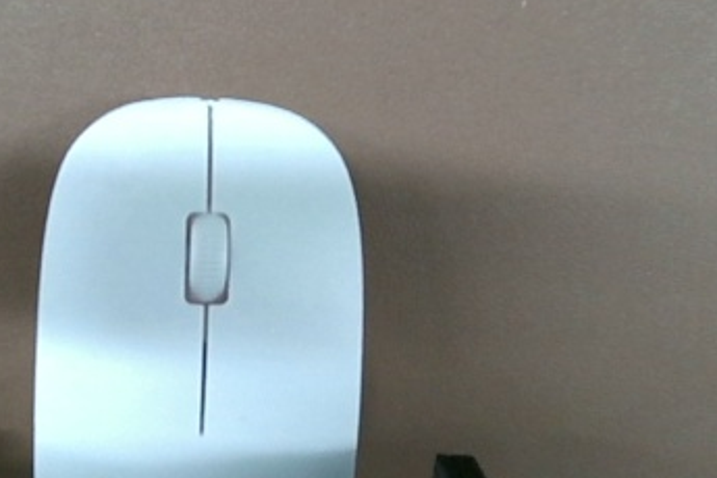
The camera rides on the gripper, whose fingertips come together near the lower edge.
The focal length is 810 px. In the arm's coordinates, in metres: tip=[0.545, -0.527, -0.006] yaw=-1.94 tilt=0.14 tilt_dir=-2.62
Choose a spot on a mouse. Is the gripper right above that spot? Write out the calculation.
Mouse: pixel (196, 358)
Going straight down, the gripper lands at: (196, 473)
Gap right in the image: about 0.000 m
Gap up in the image: about 0.034 m
Image right, in the arm's axes = (cos(yaw), sin(yaw)) = (cos(-1.94), sin(-1.94)) = (-0.361, -0.933)
Image up, in the arm's axes = (-sin(yaw), cos(yaw)) = (0.933, -0.361)
Move = gap right * image right + gap up * image up = 0.000 * (-0.361, -0.933) + 0.034 * (0.933, -0.361) = (0.032, -0.012) m
Target = tip + move = (0.545, -0.527) + (0.032, -0.012) = (0.577, -0.539) m
Distance to move = sqrt(0.032^2 + (-0.012)^2) = 0.034 m
Lined up (within 0.02 m)? 0.034 >= 0.02, so no
